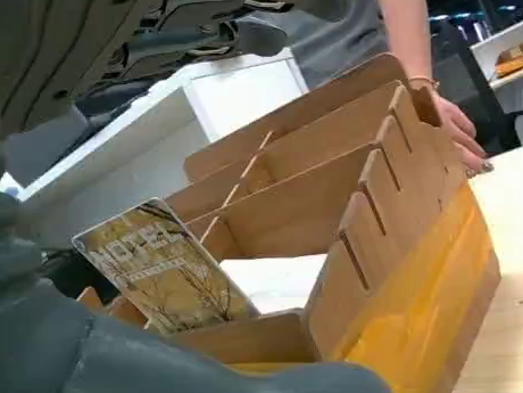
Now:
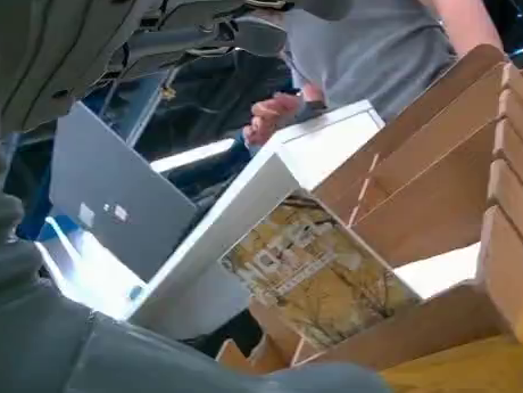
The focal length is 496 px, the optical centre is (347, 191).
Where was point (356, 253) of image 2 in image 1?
[204, 265]
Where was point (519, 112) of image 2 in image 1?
[396, 139]
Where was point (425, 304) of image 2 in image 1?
[259, 321]
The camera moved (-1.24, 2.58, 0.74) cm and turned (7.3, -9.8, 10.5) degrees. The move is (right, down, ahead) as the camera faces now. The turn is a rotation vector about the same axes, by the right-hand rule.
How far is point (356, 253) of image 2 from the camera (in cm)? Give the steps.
Same point in image 1: (204, 265)
Lens distortion: small
Without the rotation = (204, 265) rotated by (-7.3, 9.8, -10.5) degrees = (311, 345)
Shift in y = 345 − 253 = 92 px
Pixels from centre = 345 − 191 = 154 px
Depth = (focal length × move down − pixels from centre × move ahead) ÷ shift = (496 × 2.58 − 154 × 0.74) ÷ 92 = (1279.68 − 113.96) ÷ 92 = 1165.72 ÷ 92 = 12.7 cm
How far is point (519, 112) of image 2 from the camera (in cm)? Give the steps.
Same point in image 1: (396, 139)
Lens distortion: small
Without the rotation = (396, 139) rotated by (-7.3, 9.8, -10.5) degrees = (478, 185)
Shift in y = 185 − 112 = 73 px
Pixels from centre = 185 − 191 = -6 px
Depth = (focal length × move down − pixels from centre × move ahead) ÷ shift = (496 × 2.58 − (-6) × 0.74) ÷ 73 = (1279.68 − (-4.44)) ÷ 73 = 1284.12 ÷ 73 = 17.6 cm
